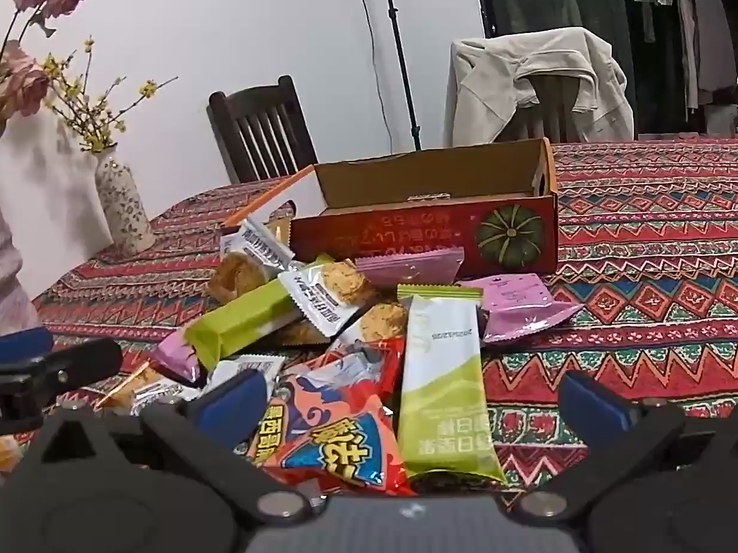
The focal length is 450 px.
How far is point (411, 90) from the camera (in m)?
1.946
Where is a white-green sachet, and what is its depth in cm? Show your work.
Location: (443, 387)
Endpoints: (401, 390), (483, 379)
Apparent size = √((483 - 401)² + (390 - 379)²) = 83 px
True size ≈ 4.5 cm
Distance = focal length × true size / apparent size = 450 × 4.5 / 83 = 24.4 cm
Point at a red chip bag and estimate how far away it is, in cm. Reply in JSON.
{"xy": [341, 429], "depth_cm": 20.8}
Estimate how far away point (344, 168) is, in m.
0.616
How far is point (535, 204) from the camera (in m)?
0.345
